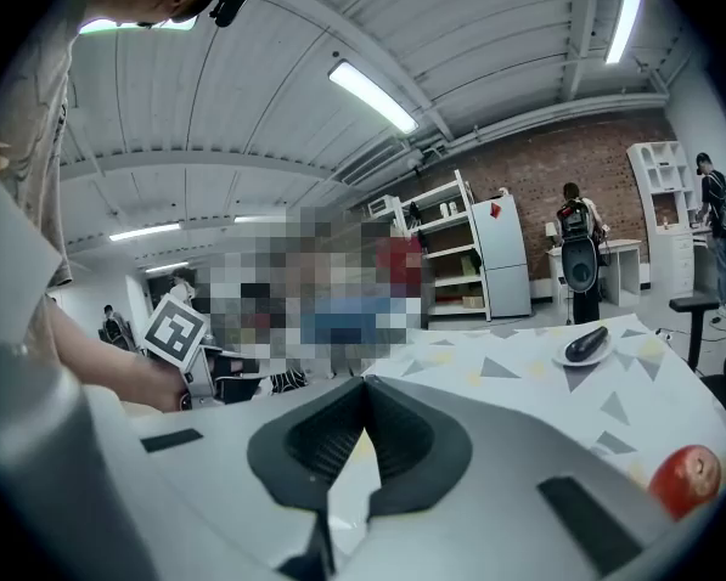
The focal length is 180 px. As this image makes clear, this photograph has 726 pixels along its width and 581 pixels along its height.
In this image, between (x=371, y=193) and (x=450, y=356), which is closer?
(x=450, y=356)

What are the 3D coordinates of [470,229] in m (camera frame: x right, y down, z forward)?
(1.611, -0.921, 2.461)

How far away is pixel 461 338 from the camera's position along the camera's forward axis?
50.3cm

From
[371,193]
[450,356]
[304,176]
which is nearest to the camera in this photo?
[450,356]

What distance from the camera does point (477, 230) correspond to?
2009 mm

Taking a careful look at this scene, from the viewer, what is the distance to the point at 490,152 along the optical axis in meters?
2.017

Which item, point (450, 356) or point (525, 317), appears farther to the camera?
point (525, 317)

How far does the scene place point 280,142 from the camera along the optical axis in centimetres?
187.1

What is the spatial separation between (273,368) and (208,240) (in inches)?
200.30

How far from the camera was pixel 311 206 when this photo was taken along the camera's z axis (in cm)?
400.7

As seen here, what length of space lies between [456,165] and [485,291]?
2.029m

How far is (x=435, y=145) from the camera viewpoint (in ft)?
7.124

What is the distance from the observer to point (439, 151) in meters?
2.285

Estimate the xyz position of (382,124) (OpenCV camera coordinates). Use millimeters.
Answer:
(255, -2208, 1936)

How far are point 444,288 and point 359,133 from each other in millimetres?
2687

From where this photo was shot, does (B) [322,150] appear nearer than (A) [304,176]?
Yes

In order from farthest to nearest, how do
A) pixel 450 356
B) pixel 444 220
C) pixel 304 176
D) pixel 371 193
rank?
pixel 371 193
pixel 304 176
pixel 444 220
pixel 450 356

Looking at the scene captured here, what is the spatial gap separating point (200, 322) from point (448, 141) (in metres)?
3.304

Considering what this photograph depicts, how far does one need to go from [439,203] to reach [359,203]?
69.05 inches

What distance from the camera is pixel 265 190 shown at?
286.7cm

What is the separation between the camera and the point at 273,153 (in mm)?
2033

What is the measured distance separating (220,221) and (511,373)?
483.7 cm

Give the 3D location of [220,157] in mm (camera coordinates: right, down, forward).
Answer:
(-1747, -1620, 1613)
